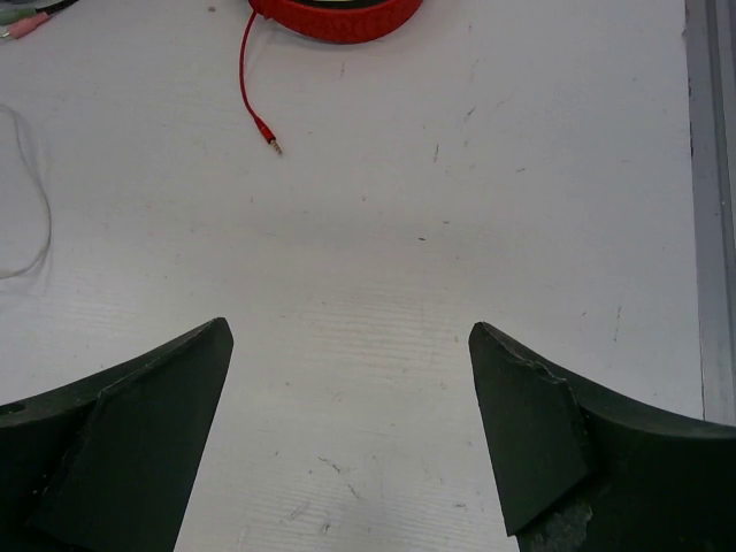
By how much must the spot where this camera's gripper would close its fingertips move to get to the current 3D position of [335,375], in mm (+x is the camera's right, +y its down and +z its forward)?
(-15, 44, 146)

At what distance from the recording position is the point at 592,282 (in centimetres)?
30.6

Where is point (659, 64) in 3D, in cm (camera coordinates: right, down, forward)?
(22.7, -17.0, 34.7)

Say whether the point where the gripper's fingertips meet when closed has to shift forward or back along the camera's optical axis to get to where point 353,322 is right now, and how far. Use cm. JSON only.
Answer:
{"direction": "forward", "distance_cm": 15.4}

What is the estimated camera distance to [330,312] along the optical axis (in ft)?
1.004

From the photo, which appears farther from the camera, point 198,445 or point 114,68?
point 114,68

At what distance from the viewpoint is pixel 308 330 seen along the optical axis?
0.996 ft

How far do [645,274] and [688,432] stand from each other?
28.7 centimetres

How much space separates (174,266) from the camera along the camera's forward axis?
318 mm

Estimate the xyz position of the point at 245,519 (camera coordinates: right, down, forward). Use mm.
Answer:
(-76, 146, 275)

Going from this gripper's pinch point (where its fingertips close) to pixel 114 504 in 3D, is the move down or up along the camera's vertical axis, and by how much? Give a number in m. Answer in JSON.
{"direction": "down", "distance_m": 0.025}

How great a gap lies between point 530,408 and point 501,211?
244mm

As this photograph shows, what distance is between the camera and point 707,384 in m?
0.289

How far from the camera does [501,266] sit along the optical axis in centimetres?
31.0

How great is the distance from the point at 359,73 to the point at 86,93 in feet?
0.718

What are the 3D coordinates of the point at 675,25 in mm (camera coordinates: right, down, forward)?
(245, -205, 355)

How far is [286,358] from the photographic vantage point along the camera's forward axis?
11.78 inches

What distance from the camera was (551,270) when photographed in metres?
0.309

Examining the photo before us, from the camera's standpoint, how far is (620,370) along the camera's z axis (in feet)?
0.952

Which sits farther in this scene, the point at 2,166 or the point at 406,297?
the point at 2,166

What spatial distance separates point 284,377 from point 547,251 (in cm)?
19.9

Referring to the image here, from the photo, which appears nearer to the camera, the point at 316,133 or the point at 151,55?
the point at 316,133

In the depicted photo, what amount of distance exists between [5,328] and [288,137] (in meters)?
0.241

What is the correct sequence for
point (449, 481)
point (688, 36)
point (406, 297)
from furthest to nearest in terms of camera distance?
point (688, 36), point (406, 297), point (449, 481)

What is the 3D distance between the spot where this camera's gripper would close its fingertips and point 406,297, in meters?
0.161

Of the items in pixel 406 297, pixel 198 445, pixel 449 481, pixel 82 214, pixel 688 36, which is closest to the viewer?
pixel 198 445

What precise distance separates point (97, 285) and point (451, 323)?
24.9 centimetres
